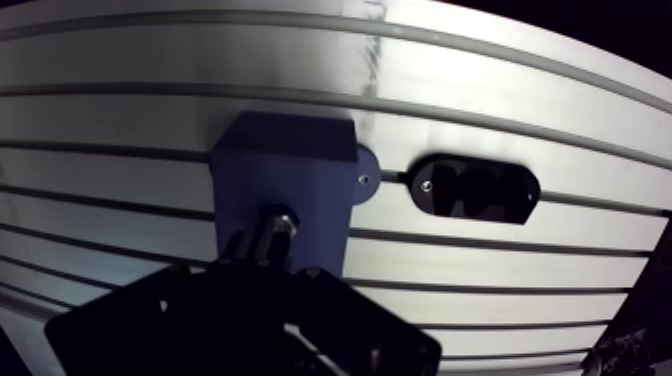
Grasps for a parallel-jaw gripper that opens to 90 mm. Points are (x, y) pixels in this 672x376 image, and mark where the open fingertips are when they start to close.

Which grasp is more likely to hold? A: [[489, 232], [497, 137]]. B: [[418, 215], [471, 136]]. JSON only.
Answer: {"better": "A", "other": "slips"}

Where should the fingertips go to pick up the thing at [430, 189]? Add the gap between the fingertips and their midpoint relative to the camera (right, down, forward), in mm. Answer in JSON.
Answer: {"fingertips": [[480, 228], [491, 142]], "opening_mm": 70, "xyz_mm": [110, -7, 259]}

